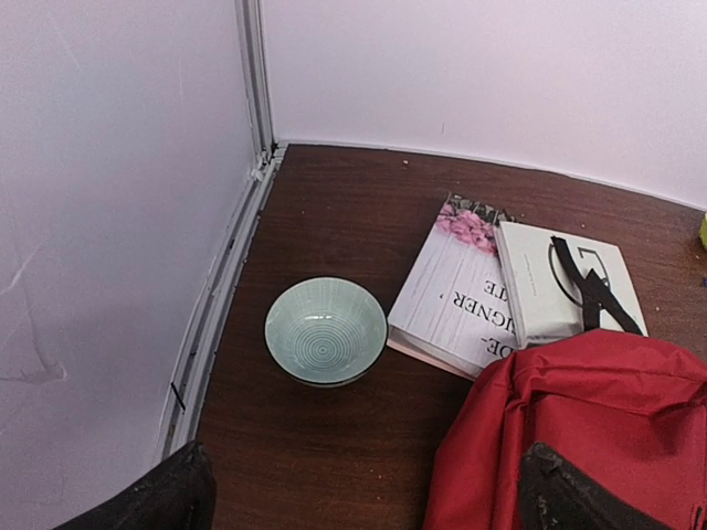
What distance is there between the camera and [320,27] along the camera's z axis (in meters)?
0.47

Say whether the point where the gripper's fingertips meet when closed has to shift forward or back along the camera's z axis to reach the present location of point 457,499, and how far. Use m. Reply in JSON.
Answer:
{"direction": "forward", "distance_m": 0.161}

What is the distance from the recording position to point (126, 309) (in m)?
0.30

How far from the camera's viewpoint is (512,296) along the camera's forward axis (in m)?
0.37

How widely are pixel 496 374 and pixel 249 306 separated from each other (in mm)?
273

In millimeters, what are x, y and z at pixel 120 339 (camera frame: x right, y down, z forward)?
(-222, 58, 289)

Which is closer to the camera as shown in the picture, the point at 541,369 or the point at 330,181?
the point at 541,369

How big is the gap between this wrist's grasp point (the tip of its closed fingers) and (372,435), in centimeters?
25.5

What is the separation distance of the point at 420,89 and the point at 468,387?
0.45 m

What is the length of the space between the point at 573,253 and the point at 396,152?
336mm

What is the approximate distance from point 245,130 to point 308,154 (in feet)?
0.37

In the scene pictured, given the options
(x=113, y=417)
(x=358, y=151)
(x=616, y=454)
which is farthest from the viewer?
(x=358, y=151)

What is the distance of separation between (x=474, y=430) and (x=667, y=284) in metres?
0.45

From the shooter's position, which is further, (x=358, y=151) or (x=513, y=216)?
(x=358, y=151)

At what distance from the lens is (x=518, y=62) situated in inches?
19.10

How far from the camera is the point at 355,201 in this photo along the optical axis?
523 millimetres

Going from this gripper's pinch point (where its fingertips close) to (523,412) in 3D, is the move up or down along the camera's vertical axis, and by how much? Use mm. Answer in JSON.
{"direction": "down", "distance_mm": 58}

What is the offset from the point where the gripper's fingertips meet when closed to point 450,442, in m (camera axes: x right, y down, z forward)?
(0.072, 0.086, 0.193)

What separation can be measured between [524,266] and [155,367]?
1.362 ft

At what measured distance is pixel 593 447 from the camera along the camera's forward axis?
0.24 metres

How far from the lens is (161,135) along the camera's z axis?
0.32 metres

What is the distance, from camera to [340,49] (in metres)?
0.50

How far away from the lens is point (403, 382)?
1.189 feet

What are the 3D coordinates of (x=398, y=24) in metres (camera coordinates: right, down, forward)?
(0.052, -0.373, 0.465)

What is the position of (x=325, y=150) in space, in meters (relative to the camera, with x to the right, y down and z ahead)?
(-0.063, -0.211, 0.600)

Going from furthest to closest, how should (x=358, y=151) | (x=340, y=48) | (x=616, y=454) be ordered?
(x=358, y=151) > (x=340, y=48) > (x=616, y=454)

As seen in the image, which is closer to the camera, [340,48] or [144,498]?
[144,498]
